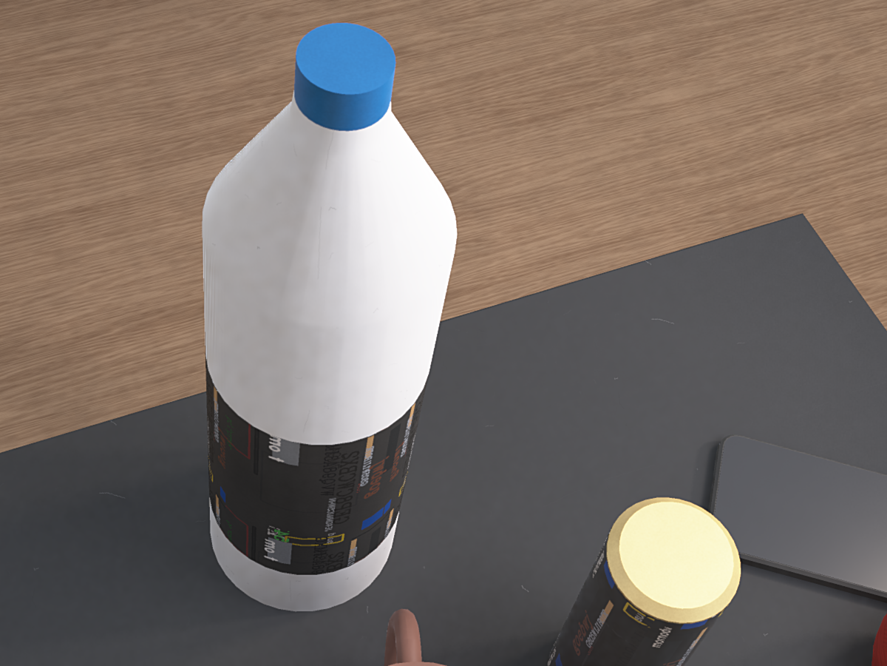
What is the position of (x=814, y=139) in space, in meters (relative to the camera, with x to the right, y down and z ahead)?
(0.571, -0.297, 2.146)

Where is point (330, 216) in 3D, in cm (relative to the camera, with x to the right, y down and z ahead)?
(-3.6, -3.7, 44.0)

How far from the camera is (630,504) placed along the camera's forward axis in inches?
27.64

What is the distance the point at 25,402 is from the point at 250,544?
3.914 ft

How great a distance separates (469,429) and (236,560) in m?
0.148

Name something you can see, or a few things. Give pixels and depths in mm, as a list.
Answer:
- bottle (320, 328): 459 mm

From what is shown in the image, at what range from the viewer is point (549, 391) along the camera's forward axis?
0.734 m

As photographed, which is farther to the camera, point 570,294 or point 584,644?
point 570,294

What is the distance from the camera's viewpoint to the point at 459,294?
189.2 cm

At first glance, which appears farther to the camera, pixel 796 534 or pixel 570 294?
pixel 570 294

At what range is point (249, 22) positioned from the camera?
2137 mm

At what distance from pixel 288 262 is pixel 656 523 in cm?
19.0

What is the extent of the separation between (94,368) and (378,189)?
1382 mm

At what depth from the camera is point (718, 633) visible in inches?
26.30

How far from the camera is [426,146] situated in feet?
6.684

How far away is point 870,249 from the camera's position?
6.668ft

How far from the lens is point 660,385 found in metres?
0.745

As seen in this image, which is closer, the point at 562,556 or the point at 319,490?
the point at 319,490
